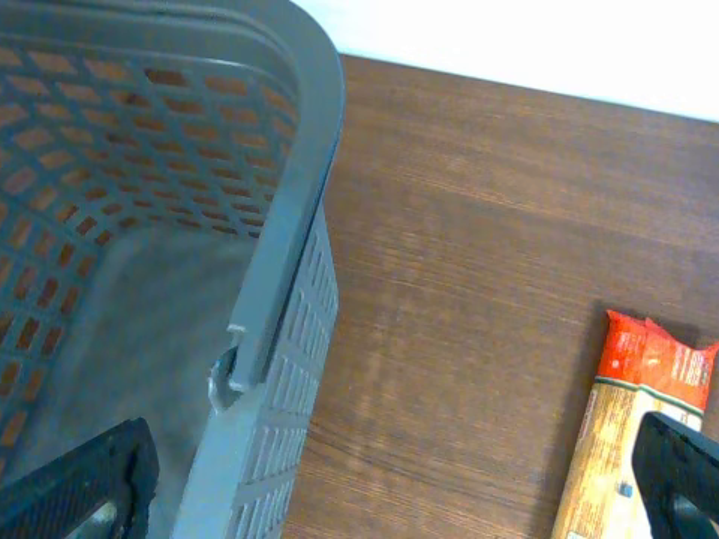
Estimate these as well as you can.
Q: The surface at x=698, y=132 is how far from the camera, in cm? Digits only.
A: 47
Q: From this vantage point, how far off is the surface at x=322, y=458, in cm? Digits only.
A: 42
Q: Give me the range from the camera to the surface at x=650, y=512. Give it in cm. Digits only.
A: 8
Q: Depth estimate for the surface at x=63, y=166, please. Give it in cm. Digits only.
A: 40
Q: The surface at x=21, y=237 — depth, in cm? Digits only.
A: 40
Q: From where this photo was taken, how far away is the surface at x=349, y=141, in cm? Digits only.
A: 53
